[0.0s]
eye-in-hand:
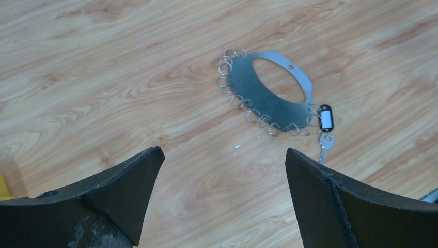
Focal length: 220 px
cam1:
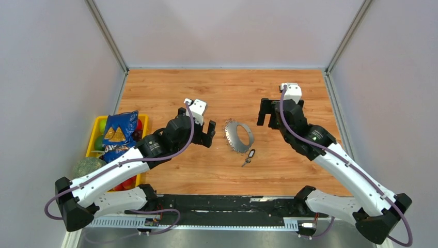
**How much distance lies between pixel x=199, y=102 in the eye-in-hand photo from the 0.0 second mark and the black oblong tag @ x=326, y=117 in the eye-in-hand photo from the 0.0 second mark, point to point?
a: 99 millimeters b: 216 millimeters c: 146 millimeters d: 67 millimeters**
b: 216 millimeters

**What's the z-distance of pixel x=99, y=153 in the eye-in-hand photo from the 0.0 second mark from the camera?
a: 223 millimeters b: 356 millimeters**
b: 356 millimeters

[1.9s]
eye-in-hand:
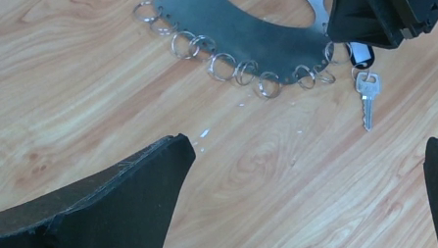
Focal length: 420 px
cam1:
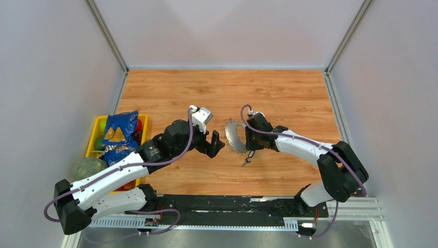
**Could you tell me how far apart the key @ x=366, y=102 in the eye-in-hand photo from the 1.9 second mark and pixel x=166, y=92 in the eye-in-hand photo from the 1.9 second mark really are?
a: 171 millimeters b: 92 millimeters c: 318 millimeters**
a: 171 millimeters

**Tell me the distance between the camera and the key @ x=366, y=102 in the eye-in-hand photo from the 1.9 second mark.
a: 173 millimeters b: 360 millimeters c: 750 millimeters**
b: 360 millimeters

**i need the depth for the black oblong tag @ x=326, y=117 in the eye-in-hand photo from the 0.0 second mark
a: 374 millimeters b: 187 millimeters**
a: 374 millimeters

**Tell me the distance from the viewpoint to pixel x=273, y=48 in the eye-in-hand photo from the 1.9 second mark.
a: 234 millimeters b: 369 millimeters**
b: 369 millimeters

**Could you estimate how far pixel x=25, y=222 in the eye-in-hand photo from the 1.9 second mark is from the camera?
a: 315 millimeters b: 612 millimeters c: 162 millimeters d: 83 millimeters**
d: 83 millimeters

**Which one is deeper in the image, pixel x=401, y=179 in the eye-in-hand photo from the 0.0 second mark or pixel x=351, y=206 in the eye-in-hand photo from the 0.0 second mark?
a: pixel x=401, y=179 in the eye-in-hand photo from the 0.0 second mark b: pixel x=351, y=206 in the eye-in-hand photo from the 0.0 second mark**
a: pixel x=401, y=179 in the eye-in-hand photo from the 0.0 second mark

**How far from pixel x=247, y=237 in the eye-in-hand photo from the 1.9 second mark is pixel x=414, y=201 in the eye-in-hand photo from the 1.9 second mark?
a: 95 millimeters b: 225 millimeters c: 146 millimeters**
c: 146 millimeters

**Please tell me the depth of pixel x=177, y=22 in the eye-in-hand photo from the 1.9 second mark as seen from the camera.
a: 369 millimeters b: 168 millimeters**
a: 369 millimeters

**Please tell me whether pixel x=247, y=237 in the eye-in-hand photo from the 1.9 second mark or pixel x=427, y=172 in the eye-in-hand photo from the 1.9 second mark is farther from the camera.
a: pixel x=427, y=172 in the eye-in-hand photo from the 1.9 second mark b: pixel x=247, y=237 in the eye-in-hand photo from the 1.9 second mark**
b: pixel x=247, y=237 in the eye-in-hand photo from the 1.9 second mark

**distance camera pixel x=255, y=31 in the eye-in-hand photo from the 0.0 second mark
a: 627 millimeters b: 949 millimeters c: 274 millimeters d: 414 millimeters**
d: 414 millimeters

